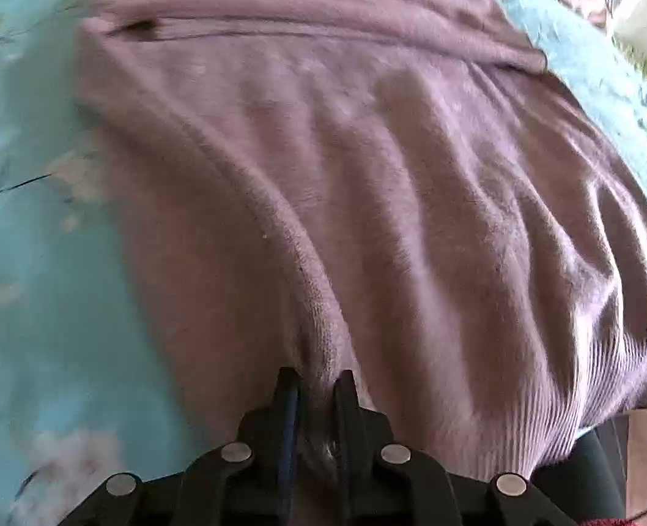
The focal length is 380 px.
Prompt: How far away does the sweater at (384, 166) sit from the point where this was shot?
a: 20 centimeters b: 39 centimeters
Response: a: 20 centimeters

Prompt: How far does the sweater at (384, 166) sit from the spot at (183, 293)?
a: 2 centimeters b: 7 centimeters c: 4 centimeters d: 12 centimeters
Response: d: 12 centimeters

Prompt: I'm trying to figure out if the spot at (183, 293) or the spot at (594, 95) is closer to the camera. Which?
a: the spot at (183, 293) b: the spot at (594, 95)
Response: a: the spot at (183, 293)

Prompt: How far into the scene is the spot at (255, 520), counting from the camera?
a: 4 centimeters b: 6 centimeters
Response: b: 6 centimeters

Prompt: What is the distance between the camera and the spot at (62, 369)?
a: 13 centimeters b: 29 centimeters
Response: a: 13 centimeters

Prompt: The spot at (633, 386) — depth?
a: 21 centimeters b: 13 centimeters
Response: a: 21 centimeters

